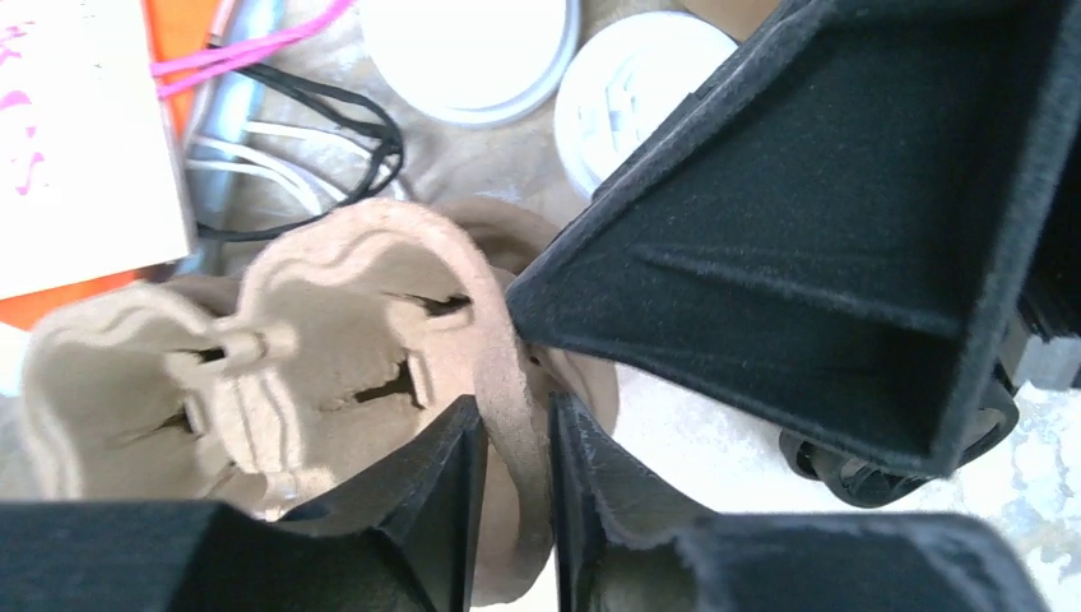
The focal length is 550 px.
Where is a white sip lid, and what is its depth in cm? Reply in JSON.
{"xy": [471, 56], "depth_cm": 21.8}
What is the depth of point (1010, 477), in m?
0.249
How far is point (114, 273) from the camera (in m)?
0.228
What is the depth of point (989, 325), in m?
0.066
